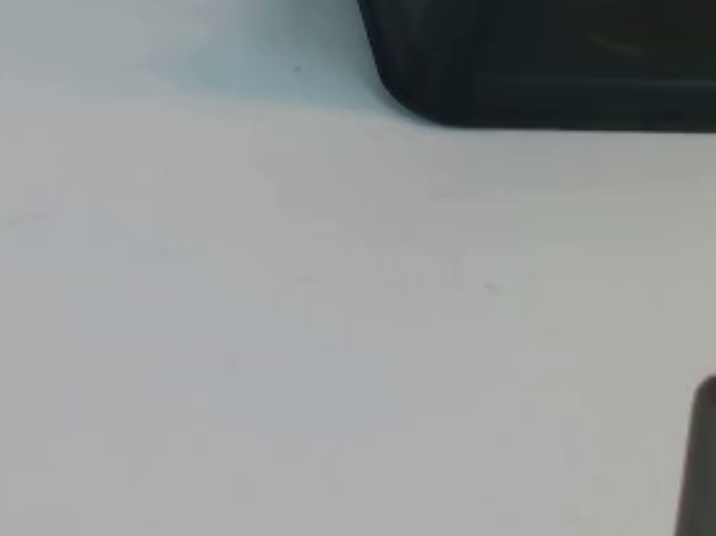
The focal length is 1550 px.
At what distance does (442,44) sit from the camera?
0.358m

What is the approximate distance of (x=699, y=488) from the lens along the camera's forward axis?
4.61 inches

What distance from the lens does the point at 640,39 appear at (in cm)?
35.8

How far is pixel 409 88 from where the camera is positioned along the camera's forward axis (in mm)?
367

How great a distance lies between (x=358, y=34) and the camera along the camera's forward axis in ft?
1.273

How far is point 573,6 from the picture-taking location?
0.348 meters

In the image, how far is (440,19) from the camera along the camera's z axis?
1.166 ft
